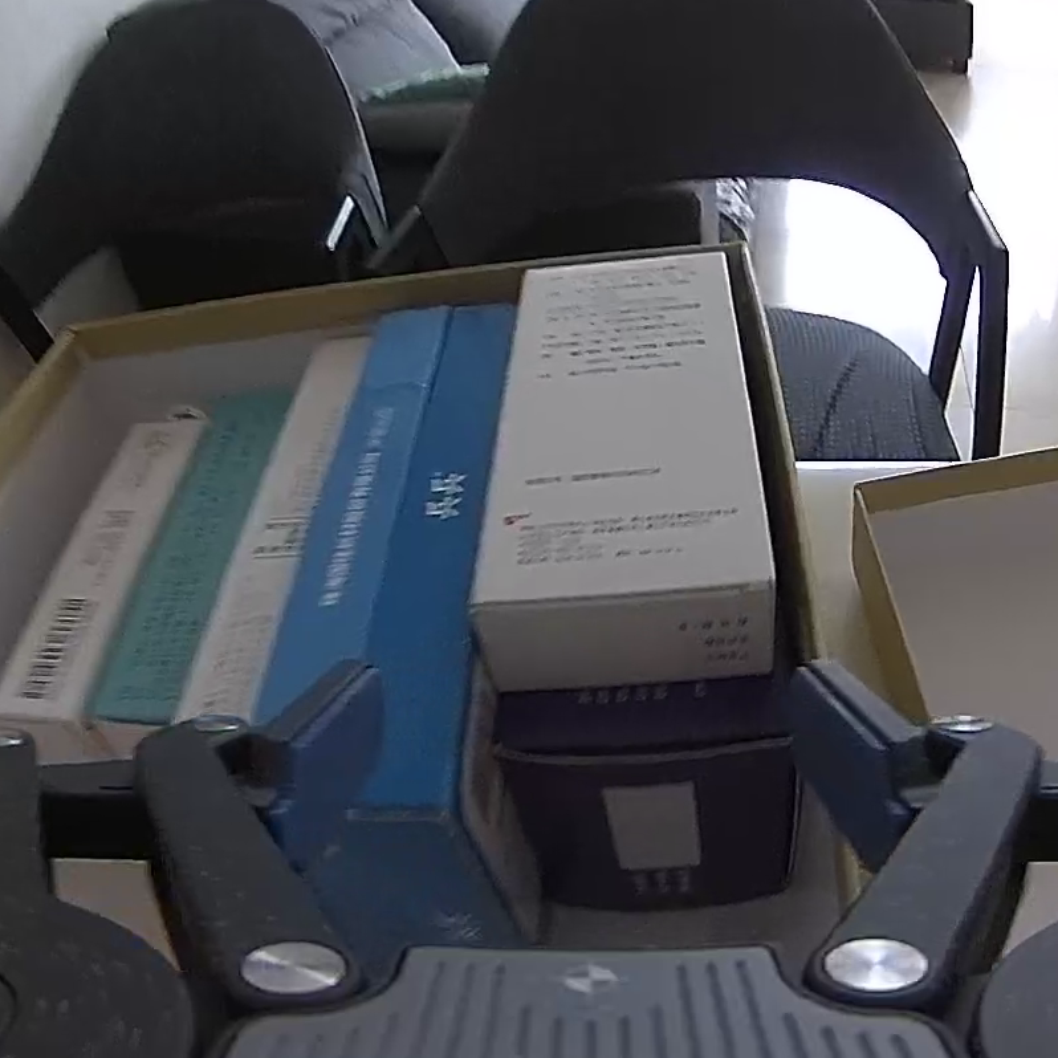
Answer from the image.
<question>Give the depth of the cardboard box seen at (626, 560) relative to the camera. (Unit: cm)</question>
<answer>20.4</answer>
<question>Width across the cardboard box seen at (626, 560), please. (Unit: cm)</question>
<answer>6.2</answer>
